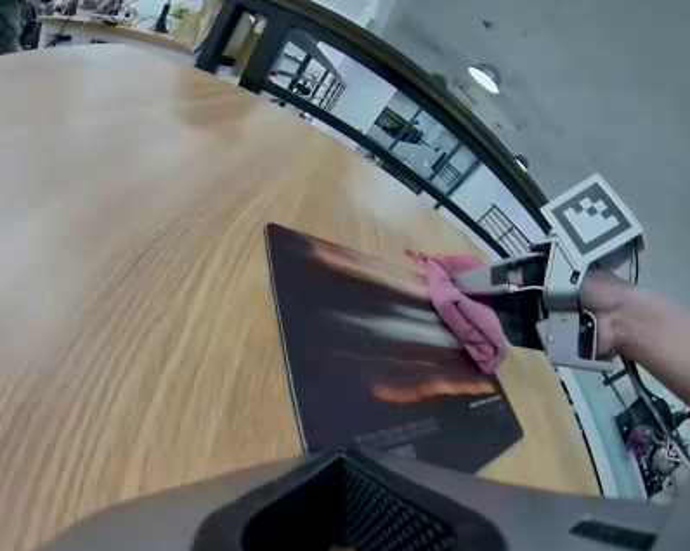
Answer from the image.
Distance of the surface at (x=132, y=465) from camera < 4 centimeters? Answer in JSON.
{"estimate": false}

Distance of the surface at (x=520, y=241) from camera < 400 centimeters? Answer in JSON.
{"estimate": false}

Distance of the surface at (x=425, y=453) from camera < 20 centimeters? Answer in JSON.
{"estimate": true}

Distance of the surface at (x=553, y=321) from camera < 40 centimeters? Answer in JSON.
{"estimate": true}

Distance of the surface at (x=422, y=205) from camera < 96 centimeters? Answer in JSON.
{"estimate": true}

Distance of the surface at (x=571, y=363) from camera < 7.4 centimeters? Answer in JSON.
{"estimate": false}

